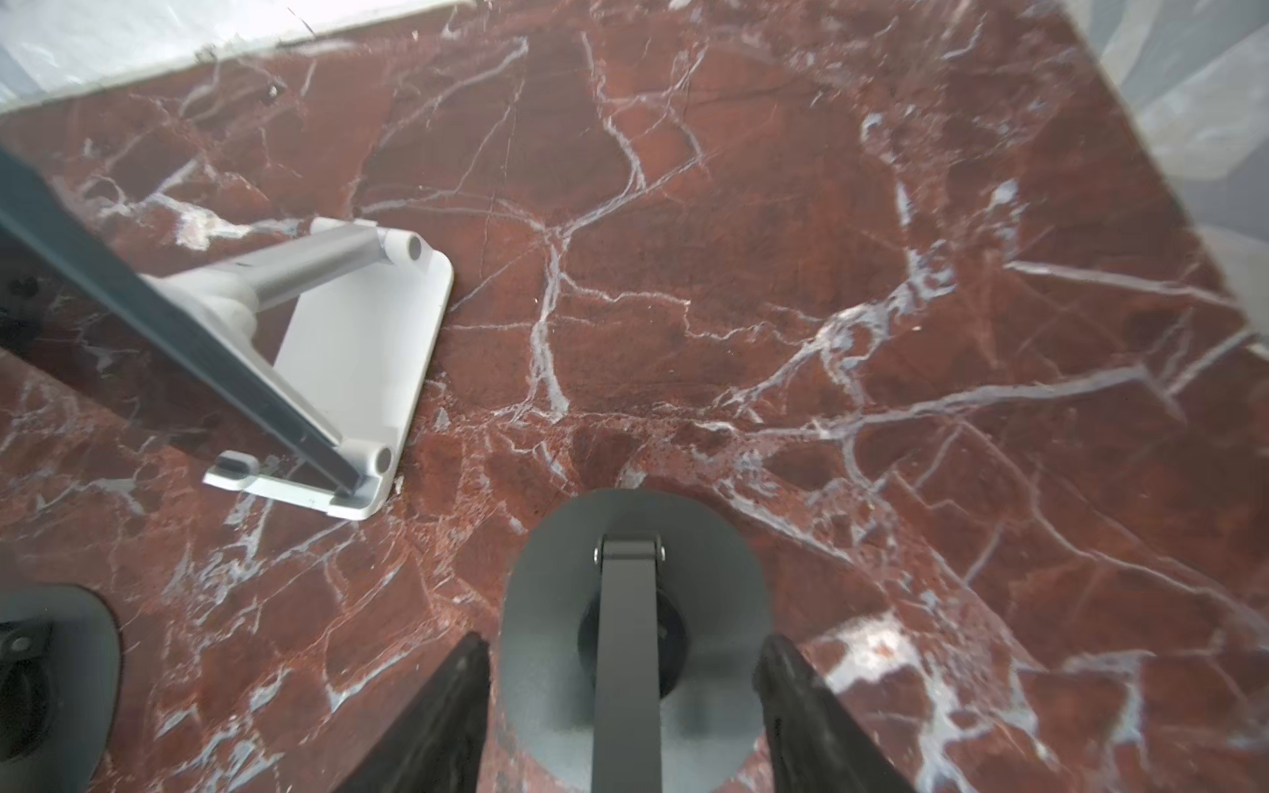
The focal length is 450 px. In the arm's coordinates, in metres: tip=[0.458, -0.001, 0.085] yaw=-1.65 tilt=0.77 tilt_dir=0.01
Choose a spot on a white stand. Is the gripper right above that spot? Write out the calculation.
White stand: at (367, 361)
Spot straight below the gripper: (618, 640)
Offset right in the picture ~ -0.108 m
Offset up in the picture ~ 0.090 m
Picture right, in the arm's axes = (cos(yaw), sin(yaw)) = (cos(-1.65), sin(-1.65)) = (-0.079, -0.997)
Picture up, in the arm's axes = (-sin(yaw), cos(yaw)) = (0.997, -0.079)
Move = offset right * picture right + offset up * picture up = -0.108 * (-0.079, -0.997) + 0.090 * (0.997, -0.079) = (0.098, 0.101) m
Target = tip + move = (0.458, -0.001) + (0.098, 0.101) = (0.556, 0.100) m
Distance to move = sqrt(0.098**2 + 0.101**2) = 0.141 m
Lined up (within 0.02 m)? 0.141 >= 0.02, so no
